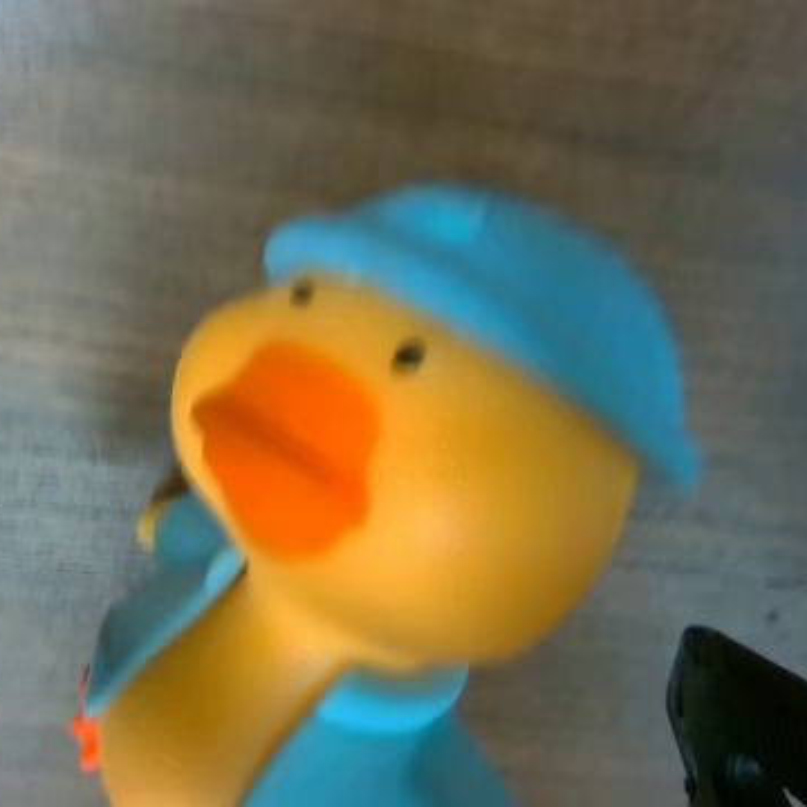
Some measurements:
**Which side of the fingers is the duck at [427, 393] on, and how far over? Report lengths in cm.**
right: 1.0cm

